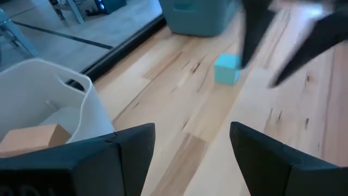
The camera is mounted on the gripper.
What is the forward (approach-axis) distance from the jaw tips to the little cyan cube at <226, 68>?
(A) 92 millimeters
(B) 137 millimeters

B

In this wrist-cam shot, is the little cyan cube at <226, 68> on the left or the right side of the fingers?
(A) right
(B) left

A

